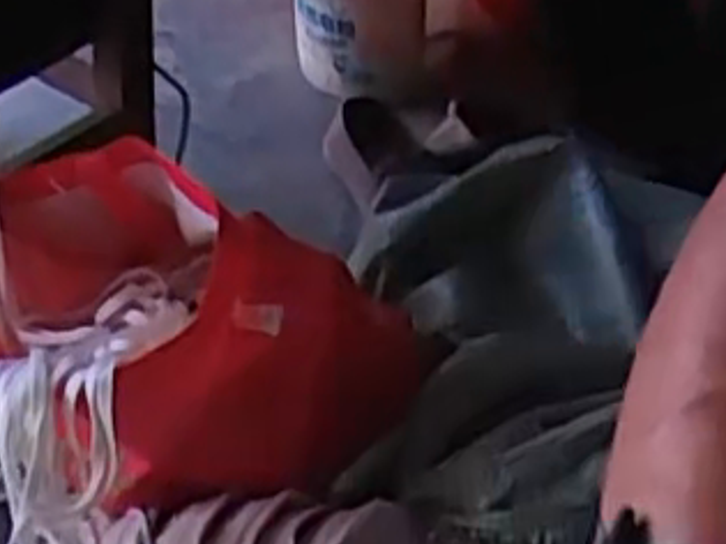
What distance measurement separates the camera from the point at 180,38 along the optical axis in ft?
5.59

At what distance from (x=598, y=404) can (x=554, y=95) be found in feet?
3.06

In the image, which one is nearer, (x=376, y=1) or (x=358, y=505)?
(x=358, y=505)

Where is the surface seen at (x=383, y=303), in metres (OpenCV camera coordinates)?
(0.016, 0.024, 1.056)

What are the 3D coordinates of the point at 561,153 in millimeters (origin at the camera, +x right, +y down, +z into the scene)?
(160, -96, 1104)

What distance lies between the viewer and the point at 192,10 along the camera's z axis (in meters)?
1.71

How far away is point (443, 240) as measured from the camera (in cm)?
107.7

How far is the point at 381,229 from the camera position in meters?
1.14

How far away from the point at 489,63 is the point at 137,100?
54.9 centimetres

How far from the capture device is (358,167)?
1.40 m

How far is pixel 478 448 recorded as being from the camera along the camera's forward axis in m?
0.89

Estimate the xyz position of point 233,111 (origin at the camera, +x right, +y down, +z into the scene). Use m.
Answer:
(-0.140, -0.173, 1.450)

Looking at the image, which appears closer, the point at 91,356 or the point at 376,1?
the point at 91,356

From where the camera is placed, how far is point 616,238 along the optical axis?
103.2cm

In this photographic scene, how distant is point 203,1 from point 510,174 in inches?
29.28

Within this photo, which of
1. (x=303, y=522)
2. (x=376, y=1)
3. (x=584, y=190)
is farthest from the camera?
(x=376, y=1)

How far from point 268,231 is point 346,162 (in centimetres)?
49.8

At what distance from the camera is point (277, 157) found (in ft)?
4.64

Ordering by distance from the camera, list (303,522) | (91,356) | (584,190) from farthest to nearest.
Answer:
1. (584,190)
2. (303,522)
3. (91,356)

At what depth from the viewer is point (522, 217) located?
1.08 m

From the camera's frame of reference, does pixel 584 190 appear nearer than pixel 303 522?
No

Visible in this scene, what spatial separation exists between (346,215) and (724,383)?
105.7 centimetres

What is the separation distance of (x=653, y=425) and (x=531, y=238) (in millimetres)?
737
